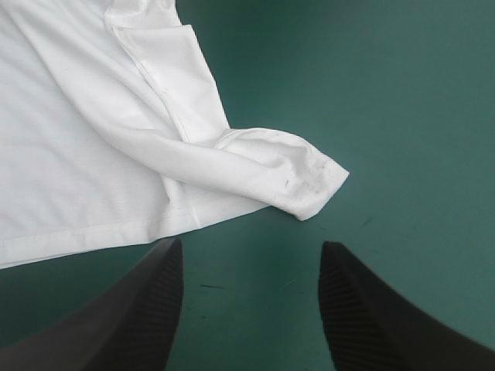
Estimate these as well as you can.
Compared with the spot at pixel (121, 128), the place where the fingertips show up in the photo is lower.
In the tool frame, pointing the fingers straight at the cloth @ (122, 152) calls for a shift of 11.3 centimetres left and 3.5 centimetres down.
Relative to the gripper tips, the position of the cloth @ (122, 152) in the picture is higher.
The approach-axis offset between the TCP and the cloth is 22.1 centimetres.
